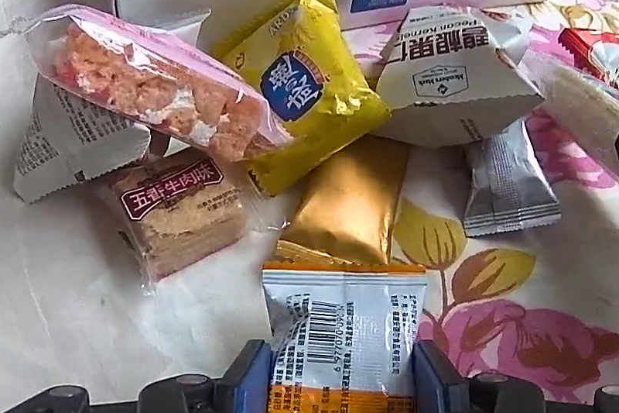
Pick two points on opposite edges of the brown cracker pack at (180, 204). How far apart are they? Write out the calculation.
True size ≈ 3.9 cm
Edge pixels: (156, 158), (207, 257)
Size in the image = √((207 − 156)² + (257 − 158)²) = 111 px
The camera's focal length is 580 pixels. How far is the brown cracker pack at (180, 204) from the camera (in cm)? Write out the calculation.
Depth = focal length × true size / size in the image = 580 × 3.9 / 111 = 20.4 cm
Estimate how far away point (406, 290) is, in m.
0.160
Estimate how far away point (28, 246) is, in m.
0.193
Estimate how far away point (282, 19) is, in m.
0.225
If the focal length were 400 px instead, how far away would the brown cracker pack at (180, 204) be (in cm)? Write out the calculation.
Depth = focal length × true size / size in the image = 400 × 3.9 / 111 = 14.1 cm
